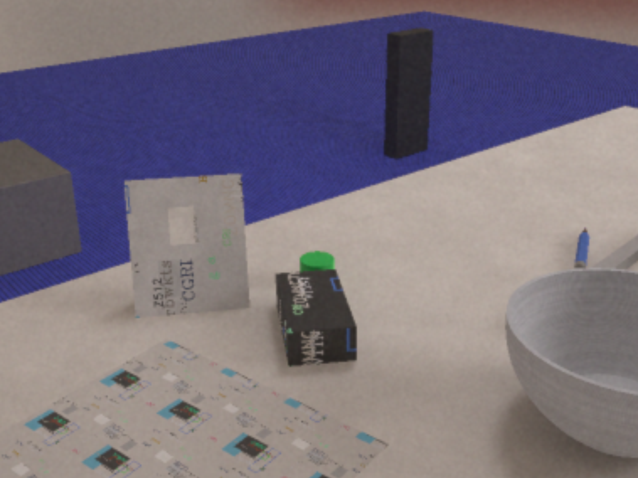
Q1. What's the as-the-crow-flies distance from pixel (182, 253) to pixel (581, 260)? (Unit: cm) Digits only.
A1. 36.3

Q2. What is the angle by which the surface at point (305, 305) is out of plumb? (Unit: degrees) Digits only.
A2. 90

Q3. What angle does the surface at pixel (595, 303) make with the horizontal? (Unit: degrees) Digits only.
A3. 73

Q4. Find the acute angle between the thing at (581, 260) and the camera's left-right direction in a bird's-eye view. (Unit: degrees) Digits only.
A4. 70

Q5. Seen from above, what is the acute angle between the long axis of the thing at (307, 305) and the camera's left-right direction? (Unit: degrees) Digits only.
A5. 82

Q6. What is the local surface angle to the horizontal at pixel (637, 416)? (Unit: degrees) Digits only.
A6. 82

